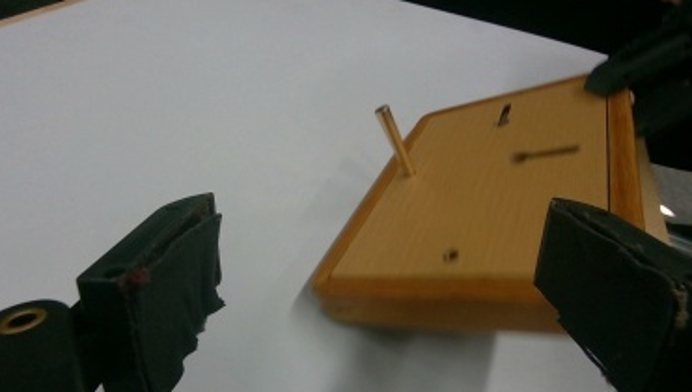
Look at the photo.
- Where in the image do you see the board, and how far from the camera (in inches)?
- (497, 200), 7.0 inches
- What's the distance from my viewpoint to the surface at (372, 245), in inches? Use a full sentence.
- Relative to the camera, the surface at (372, 245) sits at a depth of 7.2 inches.
